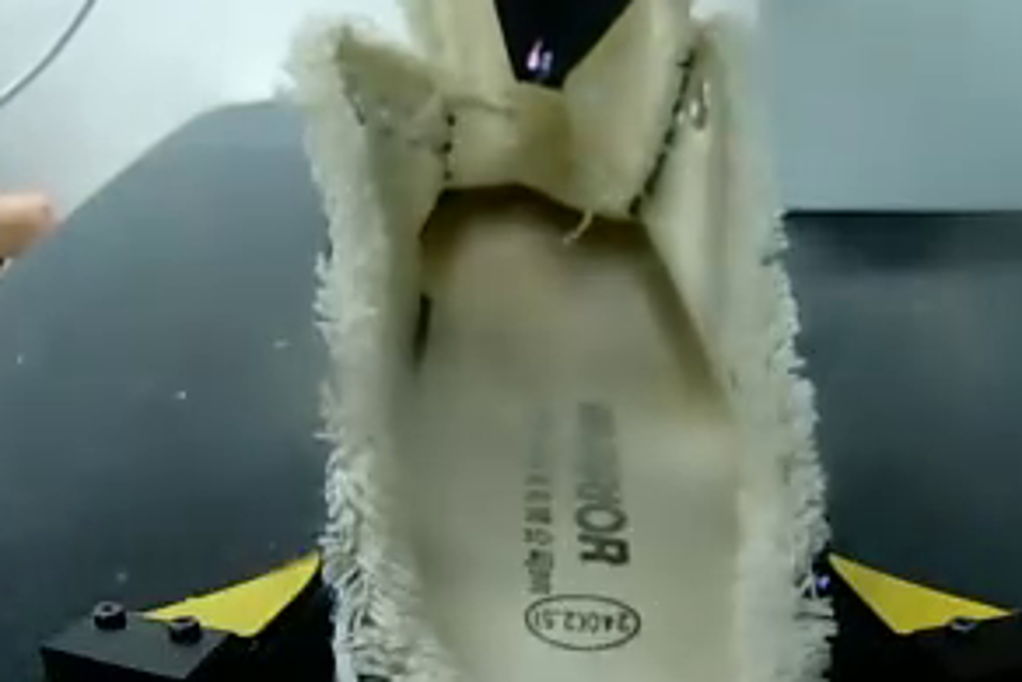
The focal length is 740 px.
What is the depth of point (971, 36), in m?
0.351
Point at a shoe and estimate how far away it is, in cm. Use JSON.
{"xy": [572, 540], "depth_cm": 12.0}
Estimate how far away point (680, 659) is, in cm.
9.7
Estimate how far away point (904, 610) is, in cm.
8.6
